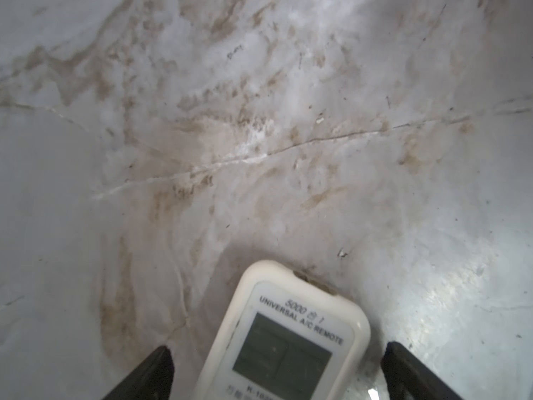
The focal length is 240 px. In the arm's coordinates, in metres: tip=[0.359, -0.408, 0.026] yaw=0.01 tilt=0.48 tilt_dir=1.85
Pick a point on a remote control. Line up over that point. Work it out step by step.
Remote control: at (284, 354)
Where the gripper would land: (274, 362)
Offset right in the image ≈ 0.004 m
Offset up in the image ≈ 0.006 m
Image right, in the arm's axes = (cos(yaw), sin(yaw)) = (cos(0.01), sin(0.01)) = (1.000, 0.010)
Image up, in the arm's axes = (-sin(yaw), cos(yaw)) = (-0.010, 1.000)
Move = offset right × image right + offset up × image up = 0.004 × (1.000, 0.010) + 0.006 × (-0.010, 1.000) = (0.004, 0.006) m
Target = tip + move = (0.359, -0.408) + (0.004, 0.006) = (0.363, -0.402) m
Distance to move = √(0.004² + 0.006²) = 0.007 m
Lined up before the move (within 0.02 m)? 0.007 < 0.02, so yes
